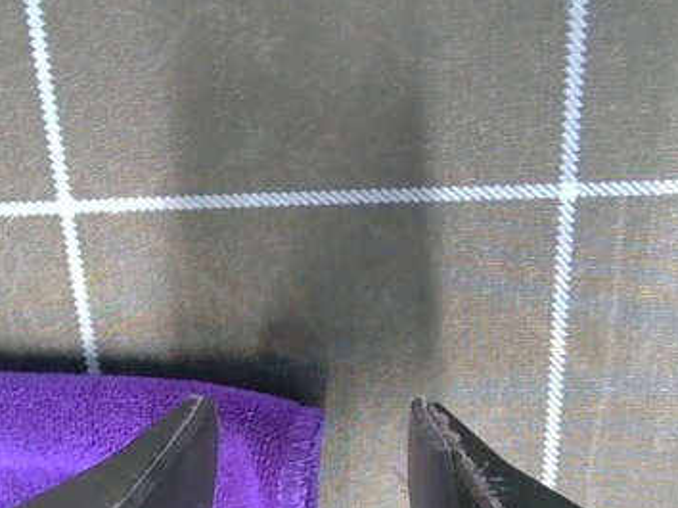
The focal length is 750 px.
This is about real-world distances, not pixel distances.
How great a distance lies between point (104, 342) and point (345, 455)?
0.201 feet

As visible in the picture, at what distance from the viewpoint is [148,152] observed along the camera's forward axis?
0.157 meters

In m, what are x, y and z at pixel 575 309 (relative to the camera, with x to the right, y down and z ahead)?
(0.050, 0.012, 0.158)

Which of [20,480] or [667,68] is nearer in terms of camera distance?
[667,68]

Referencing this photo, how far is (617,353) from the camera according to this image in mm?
160

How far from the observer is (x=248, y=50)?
0.150m

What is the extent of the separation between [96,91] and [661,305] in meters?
0.124

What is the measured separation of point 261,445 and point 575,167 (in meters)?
0.087

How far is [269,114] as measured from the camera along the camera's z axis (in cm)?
15.3

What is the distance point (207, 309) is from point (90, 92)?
0.166ft

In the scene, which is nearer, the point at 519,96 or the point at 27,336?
the point at 519,96

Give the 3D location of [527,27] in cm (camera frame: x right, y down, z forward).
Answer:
(3.5, -4.2, 14.5)

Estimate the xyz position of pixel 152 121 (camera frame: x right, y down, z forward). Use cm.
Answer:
(-3.8, -2.7, 15.5)

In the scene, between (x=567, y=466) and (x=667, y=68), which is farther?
(x=567, y=466)

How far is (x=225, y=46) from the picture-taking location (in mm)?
150

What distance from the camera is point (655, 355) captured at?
0.159 metres

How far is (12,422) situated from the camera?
0.163 metres

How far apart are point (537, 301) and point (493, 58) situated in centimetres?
5.0

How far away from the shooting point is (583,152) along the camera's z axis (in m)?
0.150

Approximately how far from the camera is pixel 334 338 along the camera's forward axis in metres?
0.164

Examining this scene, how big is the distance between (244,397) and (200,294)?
0.025m
